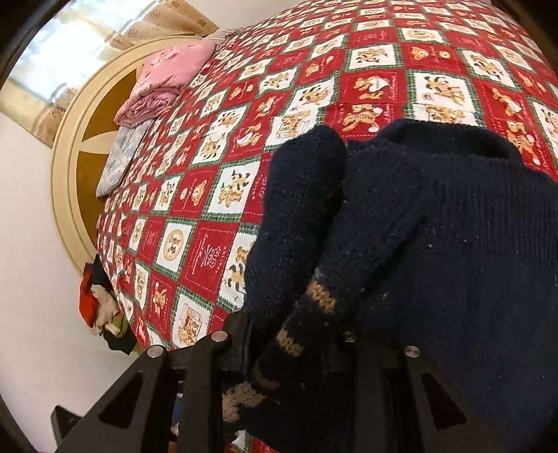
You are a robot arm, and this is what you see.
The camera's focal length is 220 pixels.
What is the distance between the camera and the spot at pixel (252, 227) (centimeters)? 23.0cm
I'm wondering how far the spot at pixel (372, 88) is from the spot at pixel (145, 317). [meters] 0.502m
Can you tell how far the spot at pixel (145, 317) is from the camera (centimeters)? 31.5cm
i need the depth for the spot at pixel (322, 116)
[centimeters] 22.9cm
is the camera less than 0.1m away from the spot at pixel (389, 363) yes
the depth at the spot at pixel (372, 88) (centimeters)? 20.0cm
